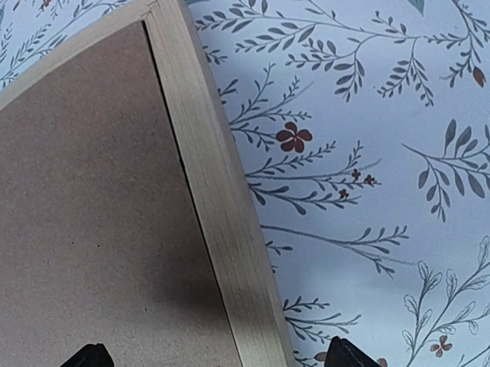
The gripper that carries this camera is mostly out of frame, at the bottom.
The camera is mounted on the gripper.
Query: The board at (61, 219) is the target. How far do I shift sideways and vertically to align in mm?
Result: left by 80 and up by 21
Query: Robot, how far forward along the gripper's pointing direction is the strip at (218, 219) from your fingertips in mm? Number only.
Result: 43
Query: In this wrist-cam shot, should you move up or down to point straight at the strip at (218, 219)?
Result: up
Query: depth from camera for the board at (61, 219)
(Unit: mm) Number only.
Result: 143
